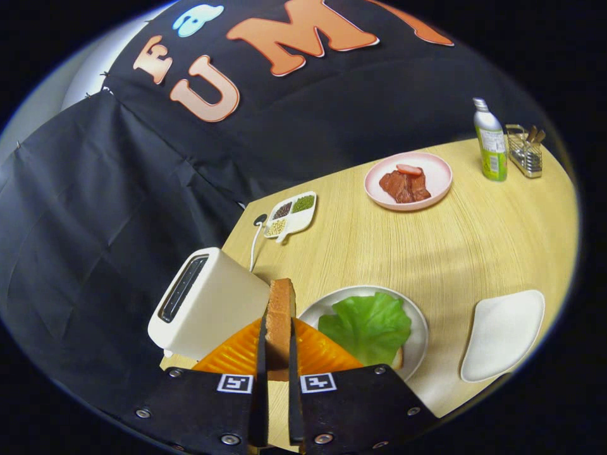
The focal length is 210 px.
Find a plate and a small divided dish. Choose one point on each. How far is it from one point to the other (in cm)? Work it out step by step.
Plate: at (422, 160), depth ~ 38.8 cm
Small divided dish: at (293, 210), depth ~ 58.7 cm
Offset across the image ~ 33.9 cm
Depth offset = 58.7 - 38.8 = 19.9 cm
Total distance = sqrt(offset across the image**2 + depth offset**2) = sqrt(33.9**2 + 19.9**2) = 39.3 cm
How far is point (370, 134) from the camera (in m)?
0.534
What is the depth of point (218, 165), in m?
1.018
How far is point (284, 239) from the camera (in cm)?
54.1
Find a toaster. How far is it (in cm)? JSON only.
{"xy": [214, 299], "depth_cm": 29.9}
